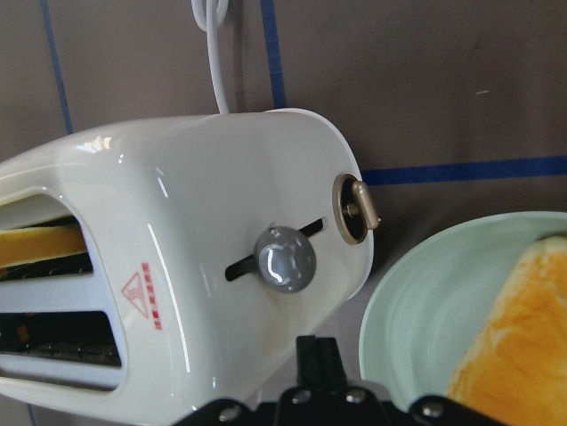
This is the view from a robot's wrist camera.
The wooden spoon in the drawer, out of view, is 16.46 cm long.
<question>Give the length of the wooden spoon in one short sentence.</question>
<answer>The wooden spoon is 16.46 cm long.</answer>
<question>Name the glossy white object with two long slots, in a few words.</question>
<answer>A toaster</answer>
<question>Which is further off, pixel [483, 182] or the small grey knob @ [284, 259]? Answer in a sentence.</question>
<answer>The more distant is pixel [483, 182].</answer>
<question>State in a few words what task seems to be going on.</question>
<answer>Toasting bread</answer>
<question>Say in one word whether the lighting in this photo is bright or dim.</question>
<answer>Dim</answer>
